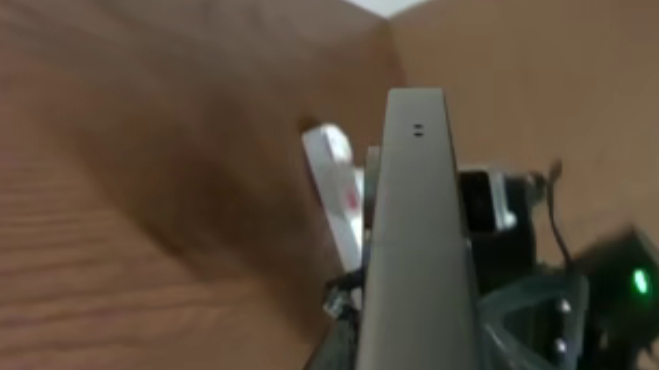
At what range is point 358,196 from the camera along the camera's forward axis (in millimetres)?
731

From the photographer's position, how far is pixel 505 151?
1.086 meters

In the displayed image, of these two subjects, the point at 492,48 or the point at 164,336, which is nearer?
the point at 164,336

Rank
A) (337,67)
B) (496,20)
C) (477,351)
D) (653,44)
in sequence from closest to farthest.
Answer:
(477,351) → (337,67) → (653,44) → (496,20)

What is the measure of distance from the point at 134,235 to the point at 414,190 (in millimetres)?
414

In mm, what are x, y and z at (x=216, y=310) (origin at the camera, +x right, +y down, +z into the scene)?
(-81, 92, 550)

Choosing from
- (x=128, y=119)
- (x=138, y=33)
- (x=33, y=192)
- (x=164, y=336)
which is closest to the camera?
(x=33, y=192)

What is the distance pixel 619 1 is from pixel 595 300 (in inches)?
27.82

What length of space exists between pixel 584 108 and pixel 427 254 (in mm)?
1015

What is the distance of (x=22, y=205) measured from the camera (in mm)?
426

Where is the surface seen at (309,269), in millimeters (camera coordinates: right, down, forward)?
(-17, 80, 690)

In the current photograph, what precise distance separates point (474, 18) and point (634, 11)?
0.251m

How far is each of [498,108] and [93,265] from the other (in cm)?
77.3

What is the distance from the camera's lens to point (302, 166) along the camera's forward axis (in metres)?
0.750

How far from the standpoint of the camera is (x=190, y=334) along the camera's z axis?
1.691 ft

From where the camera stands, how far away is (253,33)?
29.25 inches

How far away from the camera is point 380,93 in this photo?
1.045 meters

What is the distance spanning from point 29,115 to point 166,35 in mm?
180

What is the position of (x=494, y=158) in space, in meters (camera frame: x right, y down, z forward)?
(0.263, -0.043, 1.094)

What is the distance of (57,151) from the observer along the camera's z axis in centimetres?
46.0

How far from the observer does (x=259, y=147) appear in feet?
2.234

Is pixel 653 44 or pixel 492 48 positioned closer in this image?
pixel 653 44

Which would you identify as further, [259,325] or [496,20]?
[496,20]
